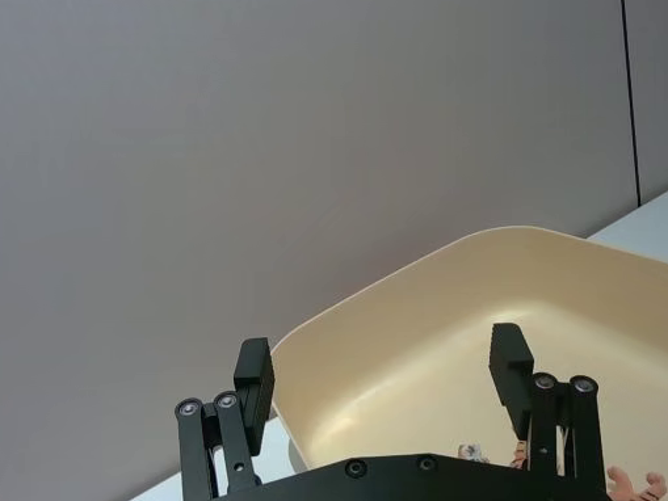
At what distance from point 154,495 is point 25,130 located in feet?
0.881

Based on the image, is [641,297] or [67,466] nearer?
[641,297]

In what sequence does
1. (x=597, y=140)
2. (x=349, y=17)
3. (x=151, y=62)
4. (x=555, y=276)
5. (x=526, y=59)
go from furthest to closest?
(x=597, y=140)
(x=526, y=59)
(x=555, y=276)
(x=349, y=17)
(x=151, y=62)

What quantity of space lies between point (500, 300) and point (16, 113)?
37.8 cm

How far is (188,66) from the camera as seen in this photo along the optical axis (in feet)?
1.100

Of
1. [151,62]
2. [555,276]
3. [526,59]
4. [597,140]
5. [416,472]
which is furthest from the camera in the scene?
[597,140]

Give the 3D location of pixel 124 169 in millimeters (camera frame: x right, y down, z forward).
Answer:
(-135, -52, 337)

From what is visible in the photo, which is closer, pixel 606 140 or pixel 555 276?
pixel 555 276

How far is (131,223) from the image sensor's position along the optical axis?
34.8cm

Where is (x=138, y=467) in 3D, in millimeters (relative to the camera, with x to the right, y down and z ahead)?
(-147, 163, 395)

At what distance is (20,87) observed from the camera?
0.995 feet

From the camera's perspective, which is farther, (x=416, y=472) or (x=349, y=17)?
(x=349, y=17)

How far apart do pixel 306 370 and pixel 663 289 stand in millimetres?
250

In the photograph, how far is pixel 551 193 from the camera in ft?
1.616

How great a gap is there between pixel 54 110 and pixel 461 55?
297 mm

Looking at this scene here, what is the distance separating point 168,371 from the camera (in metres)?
0.386

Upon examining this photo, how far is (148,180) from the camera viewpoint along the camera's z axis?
1.132 feet

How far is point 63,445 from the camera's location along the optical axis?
14.51 inches

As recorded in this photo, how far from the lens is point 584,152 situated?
49.6 centimetres

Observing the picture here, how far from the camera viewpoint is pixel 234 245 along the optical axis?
0.380 metres

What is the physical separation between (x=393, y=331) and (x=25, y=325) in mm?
258

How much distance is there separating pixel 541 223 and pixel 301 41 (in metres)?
0.291

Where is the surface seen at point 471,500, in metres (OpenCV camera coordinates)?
(0.030, 0.054, 0.112)
